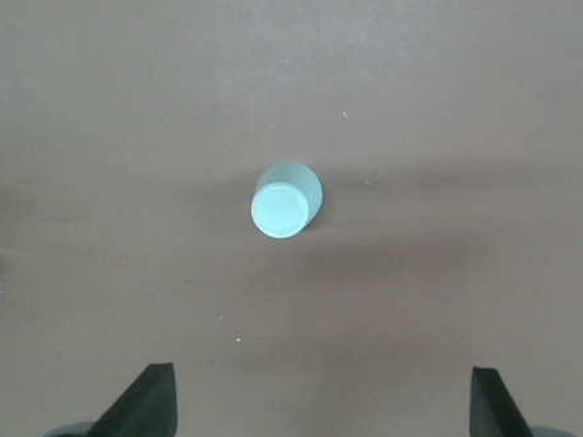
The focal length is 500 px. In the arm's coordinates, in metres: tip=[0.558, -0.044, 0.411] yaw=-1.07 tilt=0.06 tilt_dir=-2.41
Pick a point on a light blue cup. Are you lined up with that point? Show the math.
Light blue cup: pixel (286, 201)
Going straight down, the gripper lands at: (342, 186)
Gap right in the image ~ -0.053 m
Gap up in the image ~ -0.002 m
Image right, in the arm's axes = (cos(yaw), sin(yaw)) = (cos(-1.07), sin(-1.07)) = (0.480, -0.877)
Image up, in the arm's axes = (-sin(yaw), cos(yaw)) = (0.877, 0.480)
Move = gap right * image right + gap up * image up = -0.053 * (0.480, -0.877) + (-0.002) * (0.877, 0.480) = (-0.027, 0.046) m
Goal = tip + move = (0.558, -0.044) + (-0.027, 0.046) = (0.531, 0.002) m
Length of the move = sqrt((-0.027)**2 + 0.046**2) = 0.053 m
Lined up (within 0.02 m)? 0.053 >= 0.02, so no
